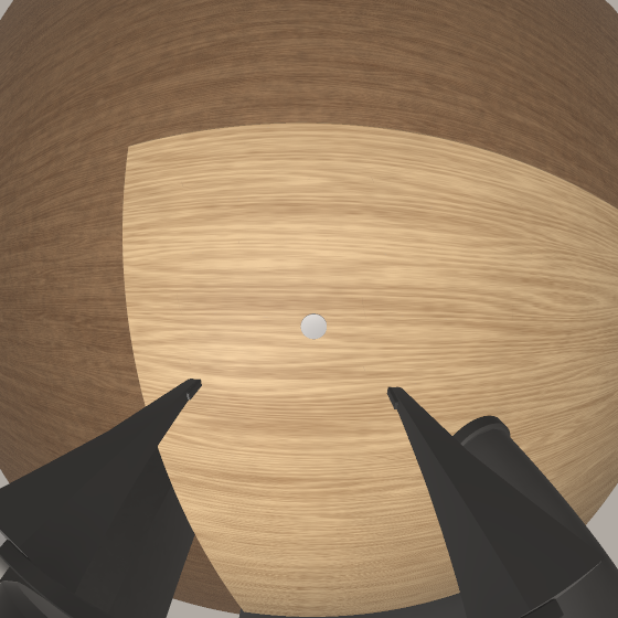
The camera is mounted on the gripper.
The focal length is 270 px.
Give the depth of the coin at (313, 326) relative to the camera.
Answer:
22.5cm
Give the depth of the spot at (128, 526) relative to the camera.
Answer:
63.1cm
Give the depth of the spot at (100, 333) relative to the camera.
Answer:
101.7cm
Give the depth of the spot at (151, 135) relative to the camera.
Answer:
83.0cm
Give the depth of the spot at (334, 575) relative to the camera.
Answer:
33.6cm
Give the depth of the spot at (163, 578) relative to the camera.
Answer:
60.9cm
